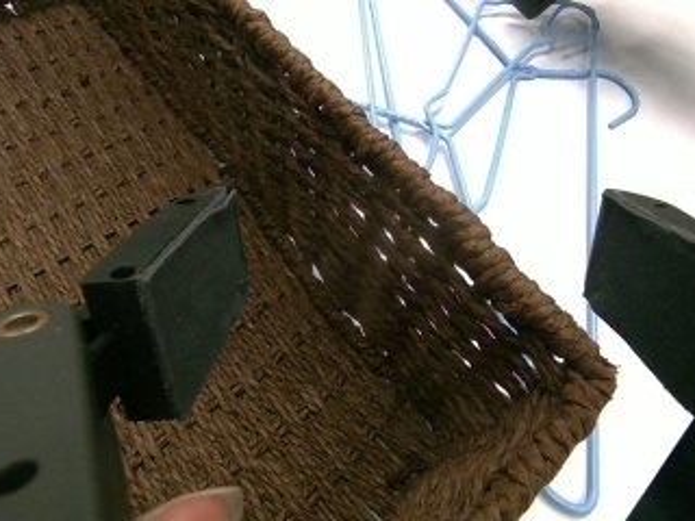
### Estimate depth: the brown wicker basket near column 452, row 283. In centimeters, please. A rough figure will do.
13 cm.

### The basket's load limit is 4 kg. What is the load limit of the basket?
The basket's load limit is 4 kg.

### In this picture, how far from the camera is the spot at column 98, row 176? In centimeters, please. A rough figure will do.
26 cm.

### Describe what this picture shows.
A dark gripper has its jaws on either side of a brown woven basket's edge, with light blue hangers on a white surface beside it and a fingertip at the bottom.

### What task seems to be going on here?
The gripper seems to be positioned to grasp the side of the woven container.

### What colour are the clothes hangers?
Light blue

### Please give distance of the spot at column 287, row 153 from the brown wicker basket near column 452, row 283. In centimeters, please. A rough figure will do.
9 cm.

